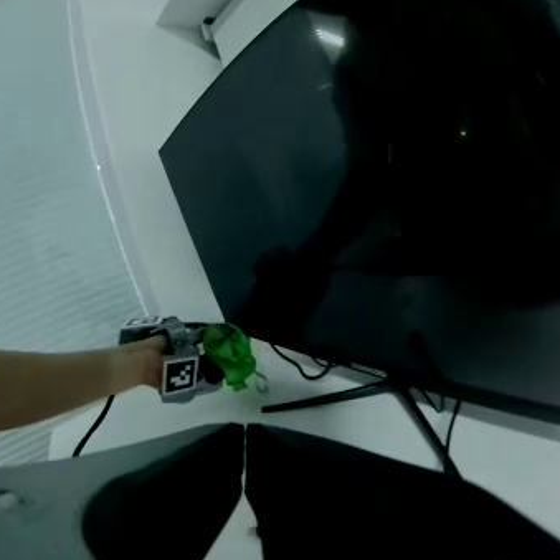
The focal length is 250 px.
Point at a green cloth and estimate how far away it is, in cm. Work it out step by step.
Location: (227, 344)
Edges: (212, 325), (248, 376)
Apparent size = √((248 − 212)² + (376 − 325)²) = 62 px
Physical size ≈ 10.2 cm
Depth = focal length × physical size ÷ apparent size = 250 × 10.2 ÷ 62 = 41.1 cm
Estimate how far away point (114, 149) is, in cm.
53.0
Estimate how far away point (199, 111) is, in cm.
26.8
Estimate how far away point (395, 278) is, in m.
0.193
